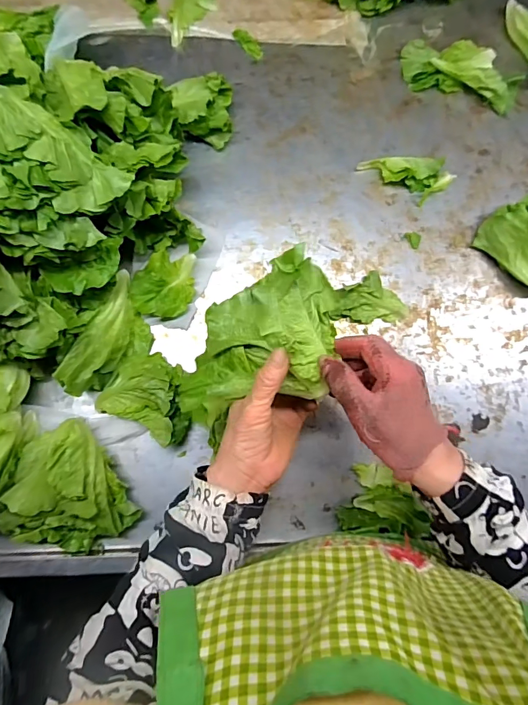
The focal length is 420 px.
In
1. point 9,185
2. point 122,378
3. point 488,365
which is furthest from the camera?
point 488,365

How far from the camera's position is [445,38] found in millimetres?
603

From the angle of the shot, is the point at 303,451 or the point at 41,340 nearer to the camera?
the point at 41,340

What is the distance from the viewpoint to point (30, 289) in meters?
0.422

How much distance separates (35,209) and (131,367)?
0.191 meters

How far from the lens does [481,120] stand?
58.3cm

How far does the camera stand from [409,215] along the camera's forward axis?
0.559 m

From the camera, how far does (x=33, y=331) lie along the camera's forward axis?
0.432 m

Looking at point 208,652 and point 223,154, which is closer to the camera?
point 208,652

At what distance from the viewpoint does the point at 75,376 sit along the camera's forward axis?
1.549 ft

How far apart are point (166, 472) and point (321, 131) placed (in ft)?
1.592

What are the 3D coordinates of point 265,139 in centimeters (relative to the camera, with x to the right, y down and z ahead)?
(0.2, -28.0, 55.8)

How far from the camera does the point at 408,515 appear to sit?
18.75 inches

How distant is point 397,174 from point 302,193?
0.125 metres

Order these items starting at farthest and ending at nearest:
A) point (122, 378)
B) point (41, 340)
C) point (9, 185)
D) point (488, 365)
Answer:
1. point (488, 365)
2. point (122, 378)
3. point (41, 340)
4. point (9, 185)

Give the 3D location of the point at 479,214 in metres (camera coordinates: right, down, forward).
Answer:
(0.286, -0.183, 0.563)

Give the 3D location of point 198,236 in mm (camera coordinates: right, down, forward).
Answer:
(-77, -137, 499)

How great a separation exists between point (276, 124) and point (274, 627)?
22.08 inches

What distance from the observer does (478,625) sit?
25.5 cm

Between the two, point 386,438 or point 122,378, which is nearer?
point 386,438

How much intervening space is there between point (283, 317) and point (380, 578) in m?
0.207

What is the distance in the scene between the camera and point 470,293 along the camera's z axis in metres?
0.549

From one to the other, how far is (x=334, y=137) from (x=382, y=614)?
0.552m
